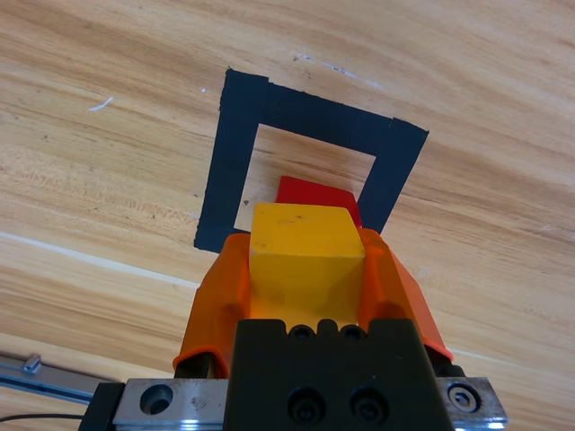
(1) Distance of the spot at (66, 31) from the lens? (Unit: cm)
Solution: 16.1 cm
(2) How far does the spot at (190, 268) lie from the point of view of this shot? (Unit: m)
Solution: 0.220 m
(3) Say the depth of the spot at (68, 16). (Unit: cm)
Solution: 15.8 cm
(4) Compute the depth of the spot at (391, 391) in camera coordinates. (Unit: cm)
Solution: 6.6 cm
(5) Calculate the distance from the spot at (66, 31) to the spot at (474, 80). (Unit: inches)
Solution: 7.5 in
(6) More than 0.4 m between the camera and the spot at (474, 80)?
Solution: No
